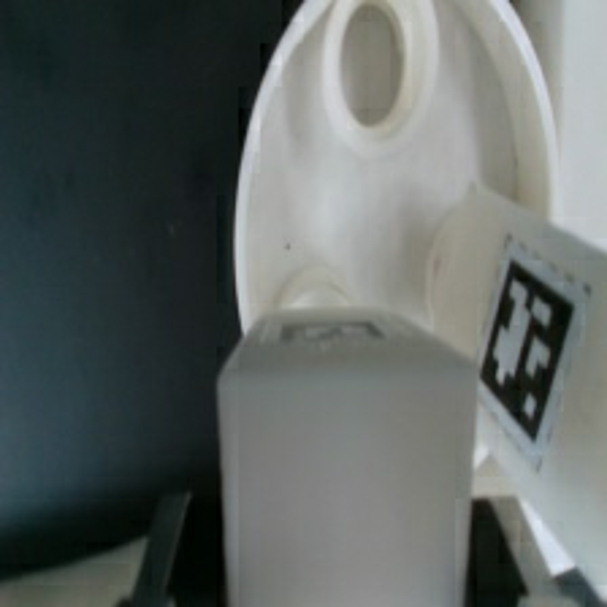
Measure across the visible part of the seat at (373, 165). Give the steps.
Actual size ≈ 9.7 cm
Edges: (242, 165), (554, 165)
Size in the image = 554 − 242 = 312 px
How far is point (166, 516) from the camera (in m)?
0.079
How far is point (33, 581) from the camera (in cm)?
16.7
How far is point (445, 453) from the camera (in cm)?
6.7
